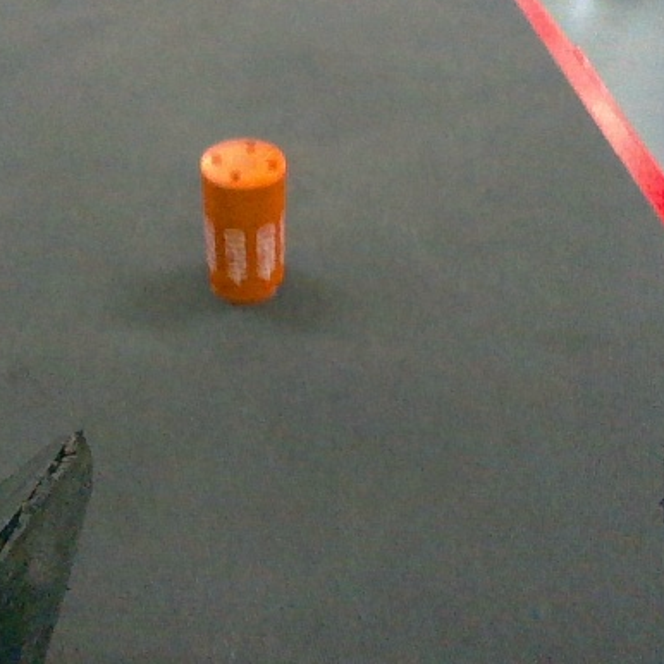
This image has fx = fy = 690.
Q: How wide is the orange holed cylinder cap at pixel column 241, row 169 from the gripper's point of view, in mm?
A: 42 mm wide.
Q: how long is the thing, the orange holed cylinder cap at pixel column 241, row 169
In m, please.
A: Around 0.089 m long.
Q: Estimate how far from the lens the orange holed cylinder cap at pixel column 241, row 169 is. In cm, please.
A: 35.1 cm or so.
